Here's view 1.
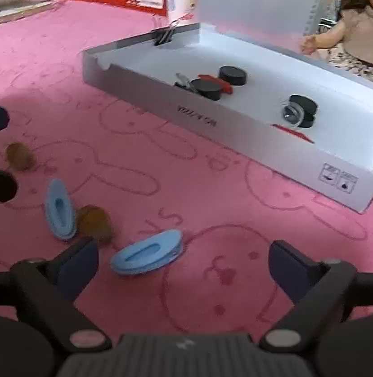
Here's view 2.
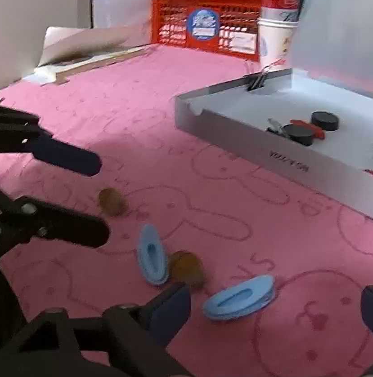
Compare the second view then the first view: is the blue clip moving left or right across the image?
left
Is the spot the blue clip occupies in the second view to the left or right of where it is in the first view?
right
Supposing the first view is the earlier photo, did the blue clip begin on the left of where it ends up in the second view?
yes
